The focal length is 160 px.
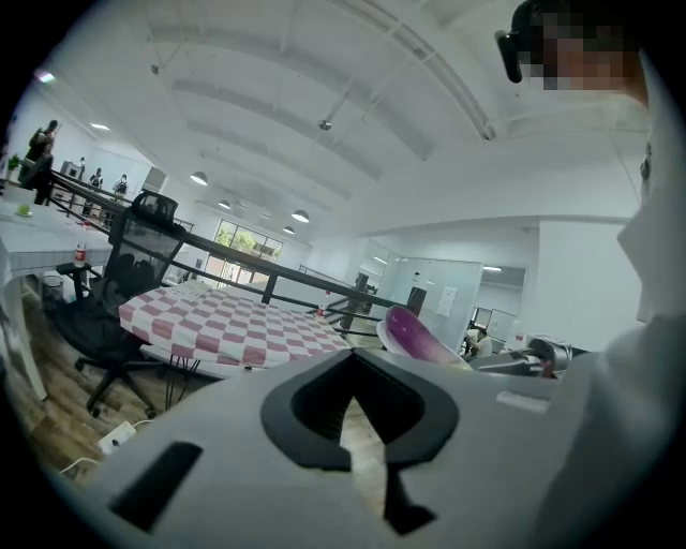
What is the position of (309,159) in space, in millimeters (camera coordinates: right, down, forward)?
(-982, -2985, 3653)

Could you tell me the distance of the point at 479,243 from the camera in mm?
3108

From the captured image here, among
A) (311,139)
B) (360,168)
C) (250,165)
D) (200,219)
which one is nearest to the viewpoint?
(311,139)

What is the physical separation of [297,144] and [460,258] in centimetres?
488.1

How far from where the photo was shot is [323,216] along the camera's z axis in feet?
20.364

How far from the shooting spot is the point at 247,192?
5251 millimetres

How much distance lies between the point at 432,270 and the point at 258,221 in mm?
6397

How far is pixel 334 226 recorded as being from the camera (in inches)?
206.58

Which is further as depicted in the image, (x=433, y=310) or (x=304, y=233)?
(x=304, y=233)

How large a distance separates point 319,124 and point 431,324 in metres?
4.606

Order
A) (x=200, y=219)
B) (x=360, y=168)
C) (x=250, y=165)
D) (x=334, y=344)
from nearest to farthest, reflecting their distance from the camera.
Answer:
(x=334, y=344) → (x=360, y=168) → (x=250, y=165) → (x=200, y=219)

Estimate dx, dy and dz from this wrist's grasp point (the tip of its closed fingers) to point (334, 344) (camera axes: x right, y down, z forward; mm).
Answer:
(-77, 354, 777)

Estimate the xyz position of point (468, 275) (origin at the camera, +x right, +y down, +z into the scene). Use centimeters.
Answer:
(283.2, 2.6, 326.5)

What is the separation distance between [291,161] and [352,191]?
1991 millimetres

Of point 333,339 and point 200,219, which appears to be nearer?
point 333,339

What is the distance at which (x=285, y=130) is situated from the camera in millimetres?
2820

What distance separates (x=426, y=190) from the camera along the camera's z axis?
2.395 meters

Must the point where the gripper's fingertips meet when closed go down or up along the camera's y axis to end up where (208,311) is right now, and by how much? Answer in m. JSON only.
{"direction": "down", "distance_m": 0.129}

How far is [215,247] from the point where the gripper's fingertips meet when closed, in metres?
1.275

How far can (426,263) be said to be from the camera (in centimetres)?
440.6

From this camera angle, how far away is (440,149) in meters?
2.272

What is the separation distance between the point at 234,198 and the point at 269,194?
1.448 meters

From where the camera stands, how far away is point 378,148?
9.399ft

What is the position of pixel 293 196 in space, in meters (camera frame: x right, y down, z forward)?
(-2.018, -2.896, 5.586)

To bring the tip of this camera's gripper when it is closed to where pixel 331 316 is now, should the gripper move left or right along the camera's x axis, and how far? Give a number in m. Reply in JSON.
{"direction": "left", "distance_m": 0.311}

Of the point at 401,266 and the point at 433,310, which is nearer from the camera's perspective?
the point at 433,310

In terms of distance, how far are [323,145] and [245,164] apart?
2951 millimetres
